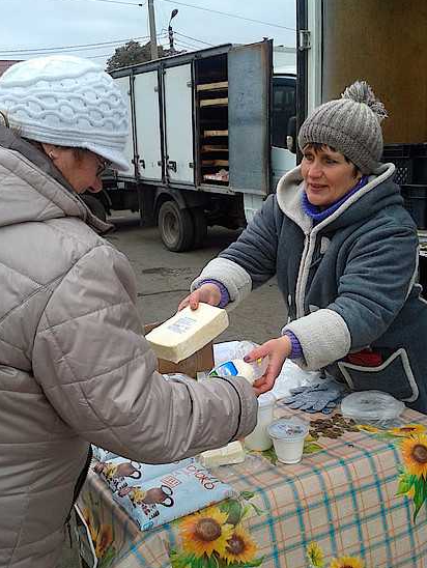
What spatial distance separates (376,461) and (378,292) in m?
0.46

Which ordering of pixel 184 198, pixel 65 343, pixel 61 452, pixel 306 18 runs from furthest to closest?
pixel 184 198, pixel 306 18, pixel 61 452, pixel 65 343

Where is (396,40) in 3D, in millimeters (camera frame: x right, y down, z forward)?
(1288, -1711, 4501)

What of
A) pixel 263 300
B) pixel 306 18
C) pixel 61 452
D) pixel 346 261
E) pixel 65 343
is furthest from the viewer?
pixel 263 300

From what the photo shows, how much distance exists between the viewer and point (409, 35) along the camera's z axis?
457 centimetres

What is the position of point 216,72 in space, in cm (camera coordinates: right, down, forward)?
(3, -258, 777)

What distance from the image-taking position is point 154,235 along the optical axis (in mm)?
11177

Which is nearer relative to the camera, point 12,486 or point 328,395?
point 12,486

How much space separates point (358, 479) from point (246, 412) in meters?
0.46

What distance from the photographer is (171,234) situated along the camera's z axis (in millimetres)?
9333

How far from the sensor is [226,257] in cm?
234

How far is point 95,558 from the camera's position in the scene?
159 centimetres

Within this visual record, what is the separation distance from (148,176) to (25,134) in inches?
322

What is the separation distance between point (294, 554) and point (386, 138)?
145 inches

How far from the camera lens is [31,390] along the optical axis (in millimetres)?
1174

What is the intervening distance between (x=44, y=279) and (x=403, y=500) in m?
1.18

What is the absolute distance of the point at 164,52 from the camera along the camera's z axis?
1266 inches

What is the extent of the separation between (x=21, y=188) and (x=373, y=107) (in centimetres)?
131

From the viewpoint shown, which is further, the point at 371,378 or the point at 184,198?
the point at 184,198

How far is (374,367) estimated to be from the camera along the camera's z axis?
6.50 ft

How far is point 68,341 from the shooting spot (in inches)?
43.6

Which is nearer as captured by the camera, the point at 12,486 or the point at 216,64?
the point at 12,486

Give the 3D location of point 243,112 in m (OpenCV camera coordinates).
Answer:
(0.32, -1.88, 7.01)
